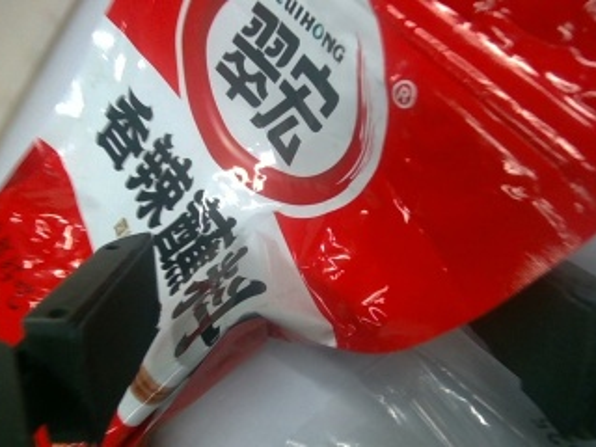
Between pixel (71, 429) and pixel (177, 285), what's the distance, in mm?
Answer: about 47 mm
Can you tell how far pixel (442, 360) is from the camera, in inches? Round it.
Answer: about 4 in
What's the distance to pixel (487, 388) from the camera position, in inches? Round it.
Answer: about 4 in
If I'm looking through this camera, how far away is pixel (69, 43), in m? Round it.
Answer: about 0.20 m
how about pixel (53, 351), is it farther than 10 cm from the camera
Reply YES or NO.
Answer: NO
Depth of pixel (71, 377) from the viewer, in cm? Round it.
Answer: about 6 cm
